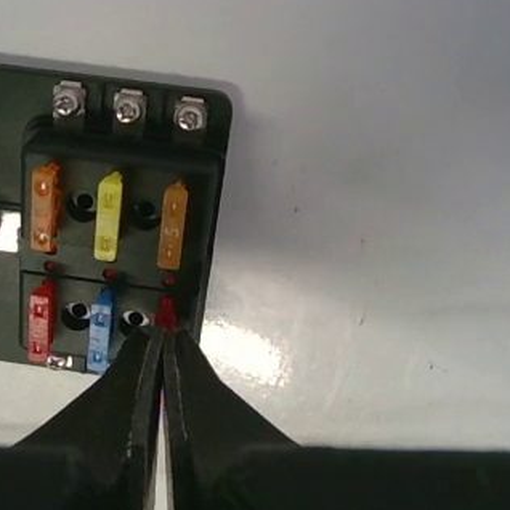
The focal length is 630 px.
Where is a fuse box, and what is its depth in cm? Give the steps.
Pixel: (92, 174)
Opposite edges: (62, 367), (95, 74)
Apparent size = √((95 − 62)² + (367 − 74)²) = 295 px
Real size ≈ 7.5 cm
Depth = focal length × real size / apparent size = 630 × 7.5 / 295 = 16.0 cm
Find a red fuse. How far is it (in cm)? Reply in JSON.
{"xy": [42, 300], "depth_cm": 15.4}
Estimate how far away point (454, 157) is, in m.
0.157
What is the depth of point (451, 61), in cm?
14.8
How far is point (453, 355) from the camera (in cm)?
18.0
